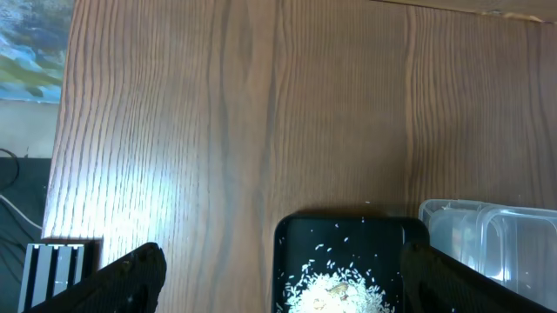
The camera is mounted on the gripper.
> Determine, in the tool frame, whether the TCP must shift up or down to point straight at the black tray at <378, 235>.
Down.
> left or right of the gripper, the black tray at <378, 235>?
Right.
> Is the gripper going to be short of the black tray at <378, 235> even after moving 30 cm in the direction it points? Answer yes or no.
No.
